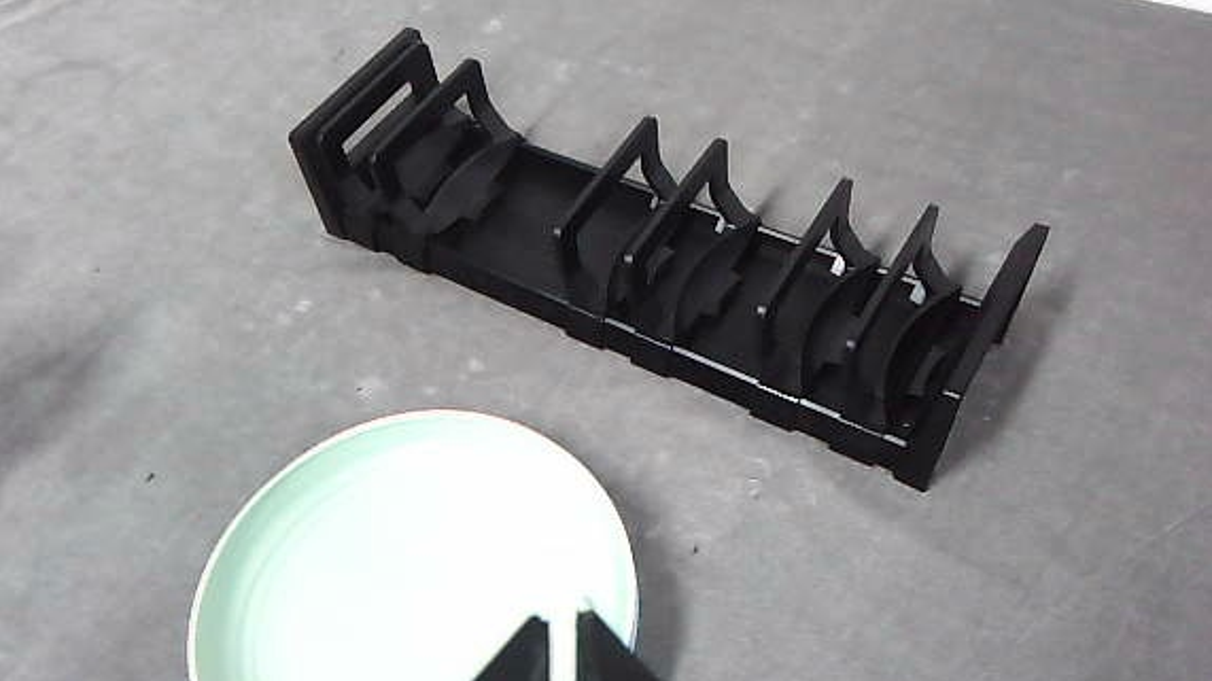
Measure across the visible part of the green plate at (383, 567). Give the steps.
Physical size ~ 20.4 cm
Opposite edges: (189, 653), (632, 564)
Size in pixels = sqrt((632 - 189)**2 + (653 - 564)**2) = 452 px
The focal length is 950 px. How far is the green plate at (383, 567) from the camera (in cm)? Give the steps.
Depth = focal length * physical size / size in pixels = 950 * 20.4 / 452 = 42.9 cm
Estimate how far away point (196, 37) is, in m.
0.767
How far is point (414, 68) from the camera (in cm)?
61.3
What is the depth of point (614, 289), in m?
0.514
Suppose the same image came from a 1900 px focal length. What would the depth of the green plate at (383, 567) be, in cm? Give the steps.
Depth = focal length * physical size / size in pixels = 1900 * 20.4 / 452 = 85.8 cm
